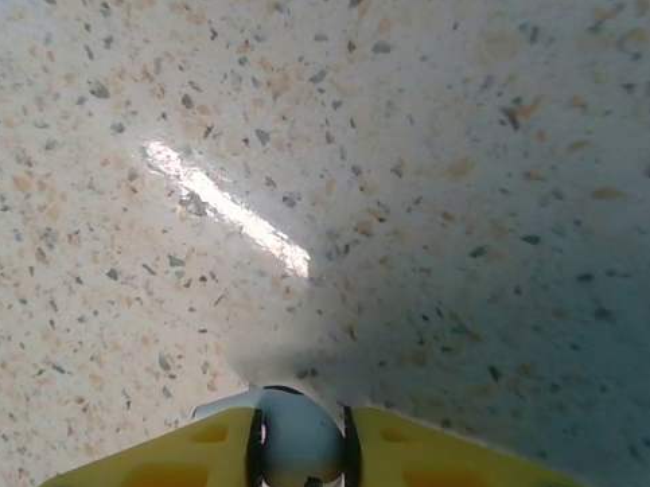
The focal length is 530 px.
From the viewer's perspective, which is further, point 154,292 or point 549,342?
point 154,292

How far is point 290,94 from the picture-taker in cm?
9.1

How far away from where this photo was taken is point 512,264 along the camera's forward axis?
87 mm

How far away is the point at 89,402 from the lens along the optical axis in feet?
0.425

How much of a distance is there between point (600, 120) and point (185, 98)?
7.0 cm

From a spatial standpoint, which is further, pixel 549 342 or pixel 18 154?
pixel 18 154

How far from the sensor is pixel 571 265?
8.4cm

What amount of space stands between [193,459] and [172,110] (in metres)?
0.063

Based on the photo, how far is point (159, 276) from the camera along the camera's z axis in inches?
4.37

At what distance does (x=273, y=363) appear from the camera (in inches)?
4.24

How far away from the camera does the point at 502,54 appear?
7.9 centimetres

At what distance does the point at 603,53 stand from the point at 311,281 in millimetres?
59

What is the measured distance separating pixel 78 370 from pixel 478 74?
112 mm

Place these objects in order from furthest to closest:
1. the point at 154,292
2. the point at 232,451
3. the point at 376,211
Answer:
1. the point at 154,292
2. the point at 376,211
3. the point at 232,451

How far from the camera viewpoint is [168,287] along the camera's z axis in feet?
0.364

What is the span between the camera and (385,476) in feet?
0.218

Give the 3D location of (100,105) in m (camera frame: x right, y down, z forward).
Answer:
(-0.046, -0.028, 0.104)

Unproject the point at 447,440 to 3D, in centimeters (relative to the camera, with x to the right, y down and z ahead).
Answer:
(1.7, 2.8, 7.6)

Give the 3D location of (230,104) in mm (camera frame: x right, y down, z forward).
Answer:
(-17, -25, 95)

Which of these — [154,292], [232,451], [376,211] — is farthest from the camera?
[154,292]

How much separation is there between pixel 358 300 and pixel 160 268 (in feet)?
0.142

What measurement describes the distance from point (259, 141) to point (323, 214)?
1.8 centimetres

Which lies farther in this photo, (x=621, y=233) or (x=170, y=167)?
(x=170, y=167)
